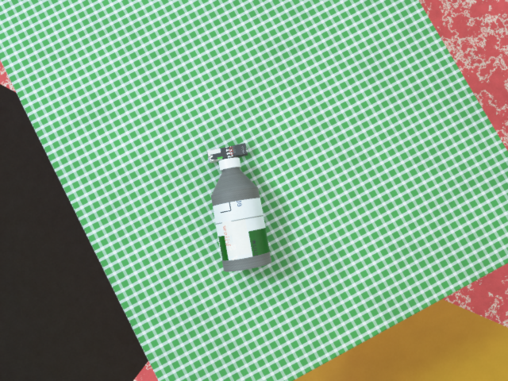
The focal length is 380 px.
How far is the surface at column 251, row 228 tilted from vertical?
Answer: 64 degrees
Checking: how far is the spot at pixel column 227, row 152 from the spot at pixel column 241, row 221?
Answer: 11.5 centimeters
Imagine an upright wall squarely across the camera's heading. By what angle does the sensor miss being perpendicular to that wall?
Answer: 4 degrees
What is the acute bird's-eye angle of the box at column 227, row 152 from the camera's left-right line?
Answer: 12 degrees
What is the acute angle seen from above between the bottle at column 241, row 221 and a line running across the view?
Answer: 80 degrees
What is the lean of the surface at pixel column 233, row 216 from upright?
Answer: 81 degrees
